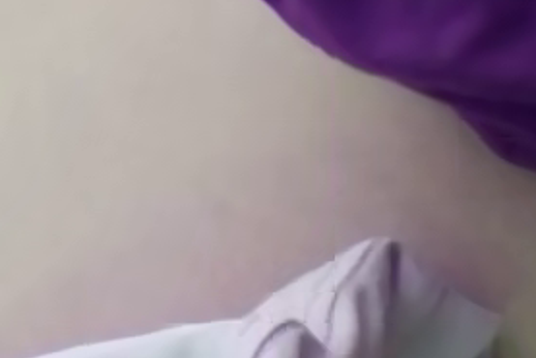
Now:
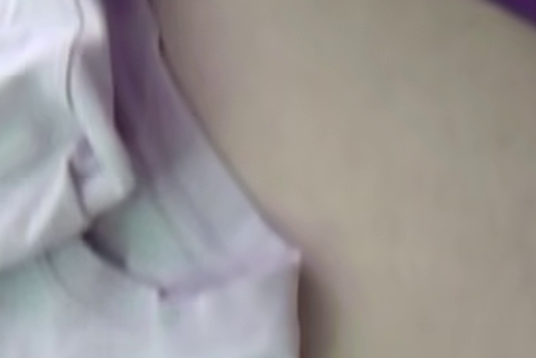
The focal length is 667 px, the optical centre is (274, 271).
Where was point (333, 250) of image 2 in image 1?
out of view
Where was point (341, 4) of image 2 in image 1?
out of view
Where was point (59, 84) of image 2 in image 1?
out of view
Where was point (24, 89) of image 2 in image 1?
out of view
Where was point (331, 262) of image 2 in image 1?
out of view
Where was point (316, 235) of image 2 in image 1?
out of view
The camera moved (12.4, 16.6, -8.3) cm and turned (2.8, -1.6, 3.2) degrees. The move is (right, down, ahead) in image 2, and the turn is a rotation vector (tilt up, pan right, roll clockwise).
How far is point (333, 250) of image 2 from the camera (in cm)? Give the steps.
Same point in image 1: out of view, so can't triangulate
Depth ~ 22.7 cm
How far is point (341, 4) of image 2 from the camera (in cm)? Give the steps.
Same point in image 1: out of view, so can't triangulate
Depth ~ 23.6 cm
